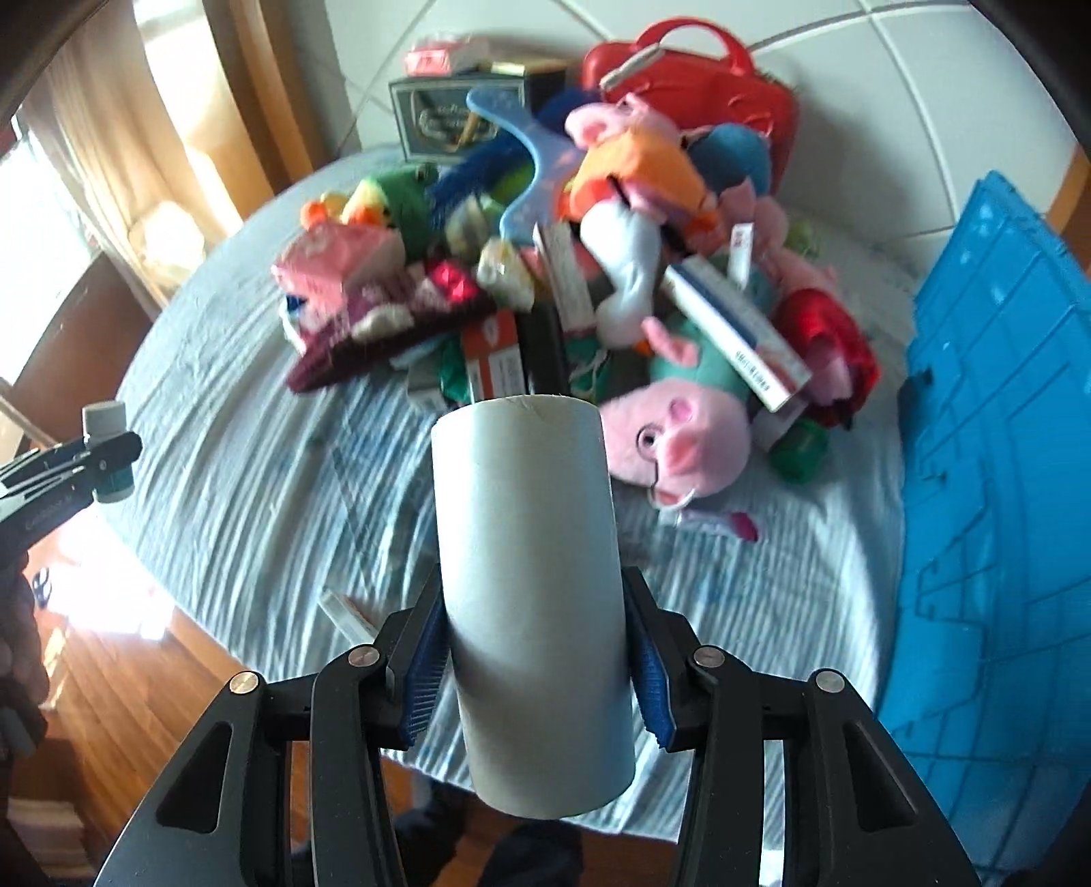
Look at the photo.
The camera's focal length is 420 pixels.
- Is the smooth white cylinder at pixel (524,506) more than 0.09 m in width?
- no
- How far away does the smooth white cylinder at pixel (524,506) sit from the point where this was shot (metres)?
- It's about 0.090 m away.
